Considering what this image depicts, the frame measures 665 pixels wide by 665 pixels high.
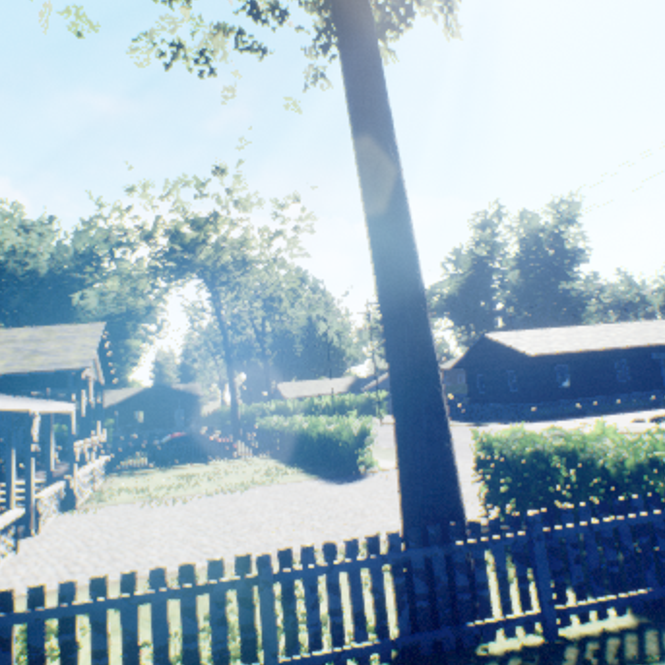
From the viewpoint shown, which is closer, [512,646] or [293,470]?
[512,646]

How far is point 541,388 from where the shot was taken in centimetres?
4580

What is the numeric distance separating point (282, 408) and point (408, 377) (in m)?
67.0

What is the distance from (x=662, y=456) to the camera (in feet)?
27.7

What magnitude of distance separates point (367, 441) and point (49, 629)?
48.4ft

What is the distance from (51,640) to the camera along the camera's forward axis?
8.30 meters

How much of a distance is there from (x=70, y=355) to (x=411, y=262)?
16987 mm

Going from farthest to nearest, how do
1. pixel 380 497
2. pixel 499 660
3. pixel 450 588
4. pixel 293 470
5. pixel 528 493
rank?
pixel 293 470, pixel 380 497, pixel 528 493, pixel 450 588, pixel 499 660

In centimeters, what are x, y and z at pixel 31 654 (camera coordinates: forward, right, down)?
(581, -275, 291)

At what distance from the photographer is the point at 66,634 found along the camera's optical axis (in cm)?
590

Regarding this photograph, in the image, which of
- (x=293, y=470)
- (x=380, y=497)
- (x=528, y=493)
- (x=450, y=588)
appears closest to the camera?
(x=450, y=588)

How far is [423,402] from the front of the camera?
739cm

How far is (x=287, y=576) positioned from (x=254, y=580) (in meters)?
0.33

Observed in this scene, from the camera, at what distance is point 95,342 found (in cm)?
2285

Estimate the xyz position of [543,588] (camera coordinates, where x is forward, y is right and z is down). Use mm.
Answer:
(7047, 2261, 2728)

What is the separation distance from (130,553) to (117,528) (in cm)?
342

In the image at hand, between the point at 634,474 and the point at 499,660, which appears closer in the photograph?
the point at 499,660

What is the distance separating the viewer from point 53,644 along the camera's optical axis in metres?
8.15

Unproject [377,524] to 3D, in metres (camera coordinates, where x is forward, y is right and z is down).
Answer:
(13.79, 0.93, 4.08)

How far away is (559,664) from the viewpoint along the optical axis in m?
6.44

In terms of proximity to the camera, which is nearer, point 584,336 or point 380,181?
point 380,181

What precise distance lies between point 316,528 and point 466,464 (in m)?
9.84

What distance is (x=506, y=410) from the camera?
44.0 m
